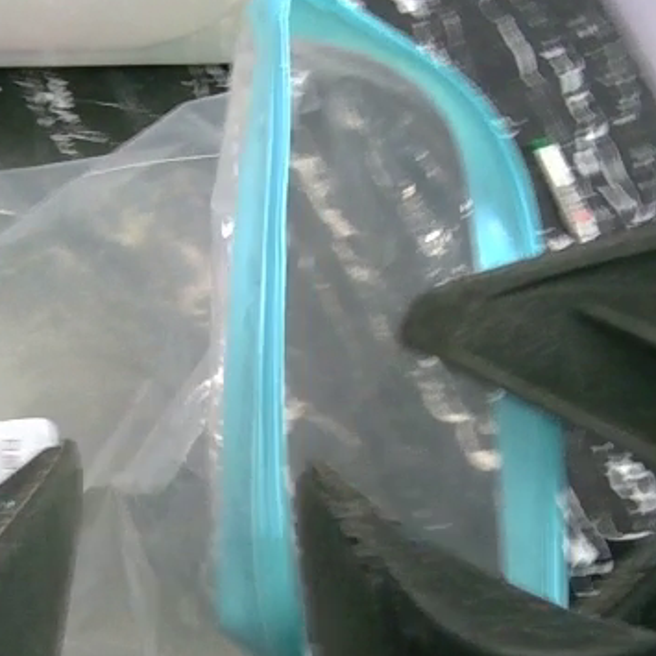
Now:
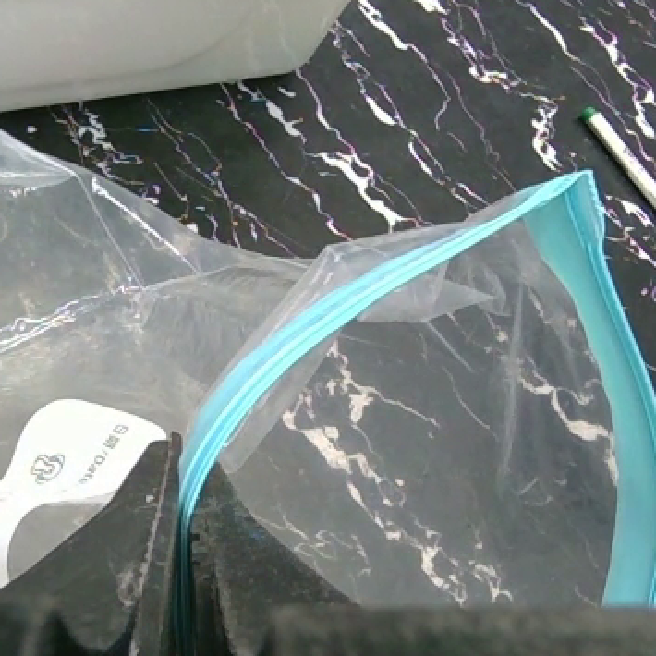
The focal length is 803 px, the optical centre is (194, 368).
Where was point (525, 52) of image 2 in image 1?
[489, 70]
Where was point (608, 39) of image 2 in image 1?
[567, 67]
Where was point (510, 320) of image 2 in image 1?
hidden
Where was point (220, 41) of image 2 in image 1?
[199, 29]
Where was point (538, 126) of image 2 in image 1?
hidden
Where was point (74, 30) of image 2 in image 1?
[53, 4]
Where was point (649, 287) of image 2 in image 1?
hidden
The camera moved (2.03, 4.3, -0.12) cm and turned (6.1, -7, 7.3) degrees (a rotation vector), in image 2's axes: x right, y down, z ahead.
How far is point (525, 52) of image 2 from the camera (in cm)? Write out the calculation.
Match in image 1: (489, 70)
Lens distortion: small
Without the rotation = (489, 70) rotated by (-6.1, 7, -7.3) degrees = (556, 110)
Shift in y = 110 - 52 = 58 px
Pixels from centre = 110 - 368 = -258 px
Depth = (focal length × move down - pixels from centre × move ahead) / shift = (803 × 4.3 - (-258) × (-0.12)) / 58 = (3452.9 - 30.96) / 58 = 3421.94 / 58 = 59.0 cm
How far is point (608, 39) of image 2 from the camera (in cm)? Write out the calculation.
Match in image 1: (567, 67)
Lens distortion: small
Without the rotation = (567, 67) rotated by (-6.1, 7, -7.3) degrees = (638, 94)
Shift in y = 94 - 39 = 55 px
Pixels from centre = 94 - 368 = -274 px
Depth = (focal length × move down - pixels from centre × move ahead) / shift = (803 × 4.3 - (-274) × (-0.12)) / 55 = (3452.9 - 32.88) / 55 = 3420.02 / 55 = 62.2 cm
